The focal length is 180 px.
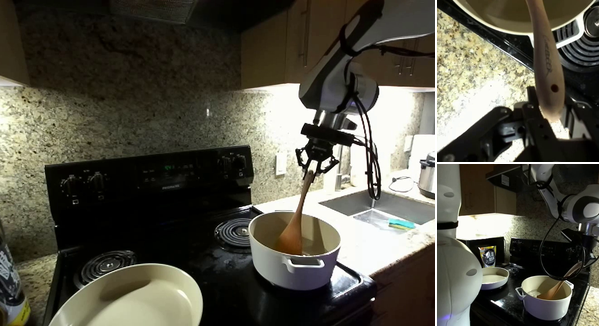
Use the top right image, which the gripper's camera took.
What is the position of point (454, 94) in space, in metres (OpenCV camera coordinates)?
(-0.151, 0.034, 0.434)

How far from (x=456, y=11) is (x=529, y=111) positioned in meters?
0.266

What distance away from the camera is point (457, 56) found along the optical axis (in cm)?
40.3

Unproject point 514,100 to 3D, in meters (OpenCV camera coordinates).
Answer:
(-0.008, 0.052, 0.485)

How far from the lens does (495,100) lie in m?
0.469

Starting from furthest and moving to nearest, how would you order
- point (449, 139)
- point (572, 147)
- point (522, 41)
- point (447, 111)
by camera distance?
1. point (449, 139)
2. point (447, 111)
3. point (522, 41)
4. point (572, 147)

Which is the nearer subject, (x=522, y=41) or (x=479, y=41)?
(x=522, y=41)

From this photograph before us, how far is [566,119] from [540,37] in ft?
0.231

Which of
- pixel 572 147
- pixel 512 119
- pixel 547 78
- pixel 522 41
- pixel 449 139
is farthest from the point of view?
pixel 449 139

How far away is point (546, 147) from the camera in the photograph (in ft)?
0.269

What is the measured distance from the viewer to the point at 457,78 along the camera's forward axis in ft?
1.384

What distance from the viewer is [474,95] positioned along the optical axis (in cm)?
44.8

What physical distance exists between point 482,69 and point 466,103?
0.320ft

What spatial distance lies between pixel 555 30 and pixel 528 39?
0.414 ft

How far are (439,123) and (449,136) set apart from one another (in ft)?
0.160

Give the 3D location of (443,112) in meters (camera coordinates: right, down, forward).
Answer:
(-0.183, 0.077, 0.444)

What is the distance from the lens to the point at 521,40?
0.373 m

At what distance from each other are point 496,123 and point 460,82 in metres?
0.341

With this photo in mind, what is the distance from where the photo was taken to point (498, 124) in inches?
4.31

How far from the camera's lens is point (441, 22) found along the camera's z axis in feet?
1.211

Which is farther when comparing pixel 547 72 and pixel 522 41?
pixel 522 41

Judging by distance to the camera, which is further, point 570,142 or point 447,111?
point 447,111

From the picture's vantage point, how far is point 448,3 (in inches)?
12.12
